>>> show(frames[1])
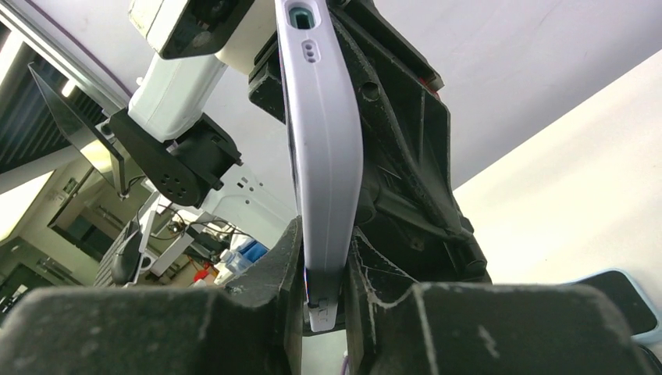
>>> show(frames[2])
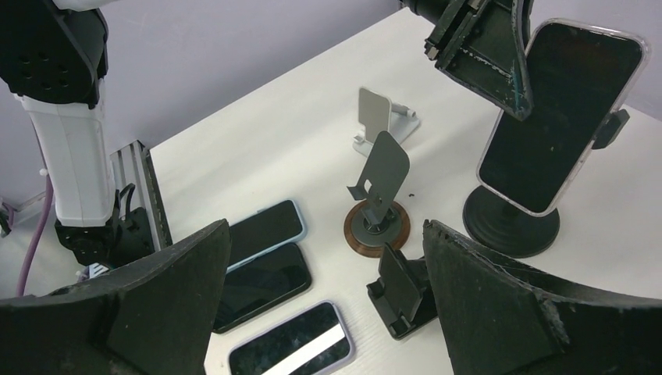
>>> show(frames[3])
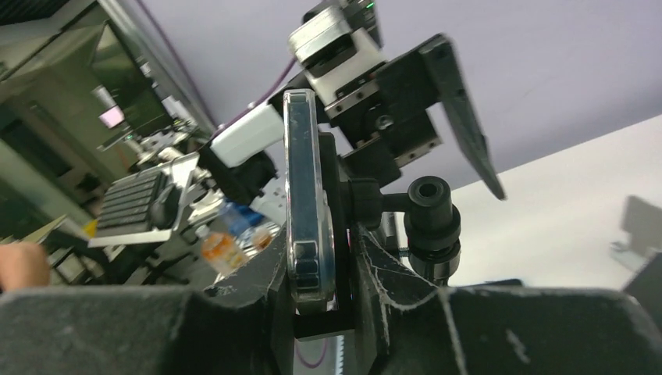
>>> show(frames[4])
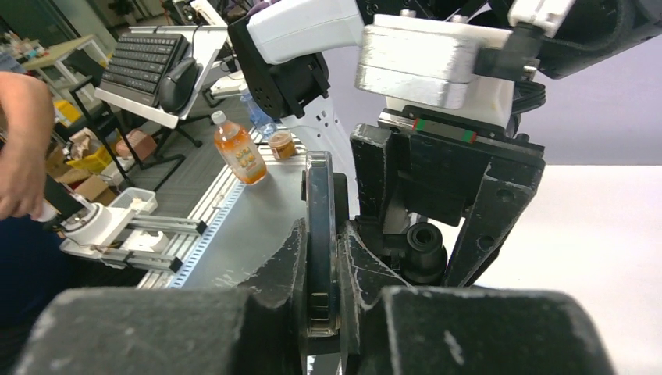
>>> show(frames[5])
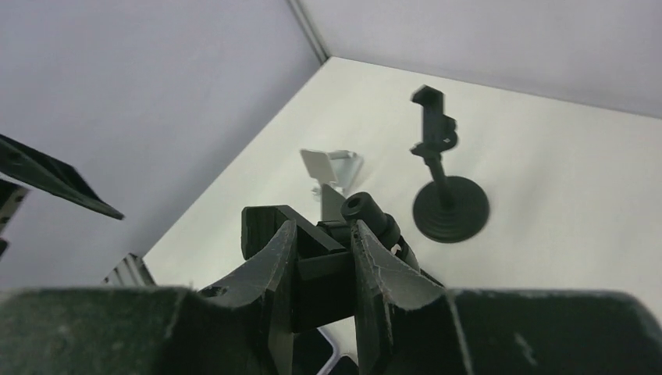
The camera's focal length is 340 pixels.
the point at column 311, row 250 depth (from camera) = 14.0 centimetres
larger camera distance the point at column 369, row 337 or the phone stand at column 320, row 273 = the phone stand at column 320, row 273
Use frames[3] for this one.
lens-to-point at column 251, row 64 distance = 75.9 centimetres
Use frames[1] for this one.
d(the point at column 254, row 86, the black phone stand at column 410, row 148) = 8.6 centimetres
